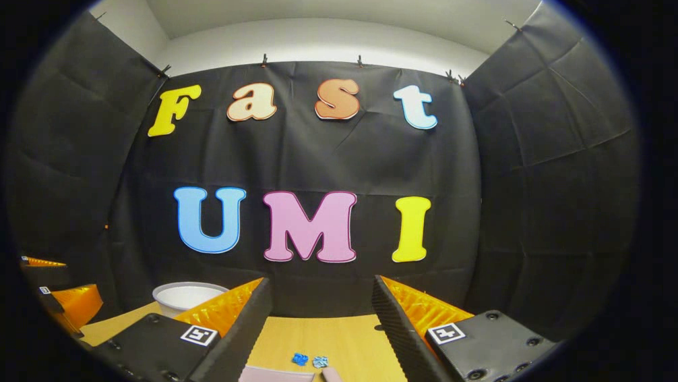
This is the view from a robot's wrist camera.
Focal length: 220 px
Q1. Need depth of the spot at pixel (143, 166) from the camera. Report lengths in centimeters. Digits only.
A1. 62.7

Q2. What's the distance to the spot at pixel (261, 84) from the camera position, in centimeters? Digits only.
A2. 77.3

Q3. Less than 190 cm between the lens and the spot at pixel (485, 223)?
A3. yes

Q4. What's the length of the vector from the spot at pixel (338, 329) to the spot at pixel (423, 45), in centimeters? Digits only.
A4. 218.0

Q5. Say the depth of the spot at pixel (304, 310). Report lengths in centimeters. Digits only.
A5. 69.9

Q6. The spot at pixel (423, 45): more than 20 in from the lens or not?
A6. yes

